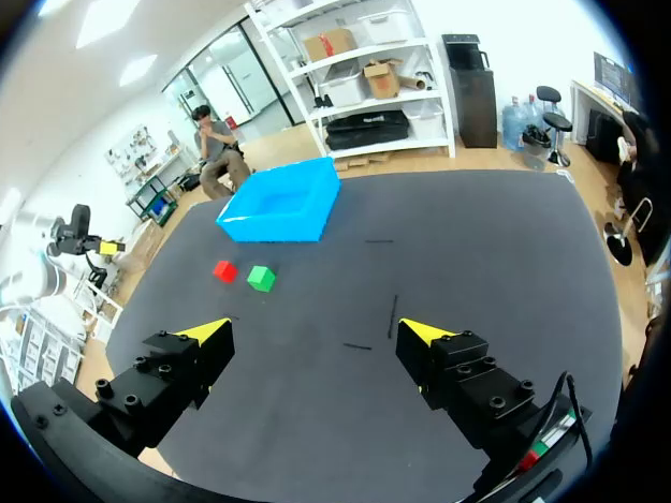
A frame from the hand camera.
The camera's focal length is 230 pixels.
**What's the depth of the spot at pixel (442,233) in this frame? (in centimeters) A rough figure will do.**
around 31 centimeters

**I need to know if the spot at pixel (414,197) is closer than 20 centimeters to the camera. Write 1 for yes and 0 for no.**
0

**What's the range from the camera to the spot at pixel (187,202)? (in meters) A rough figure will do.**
around 3.10 meters

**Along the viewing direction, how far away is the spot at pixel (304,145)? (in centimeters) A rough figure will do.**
around 258 centimeters

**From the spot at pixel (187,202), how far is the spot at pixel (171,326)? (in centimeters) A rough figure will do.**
around 355 centimeters

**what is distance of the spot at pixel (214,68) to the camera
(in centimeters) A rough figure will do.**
around 252 centimeters

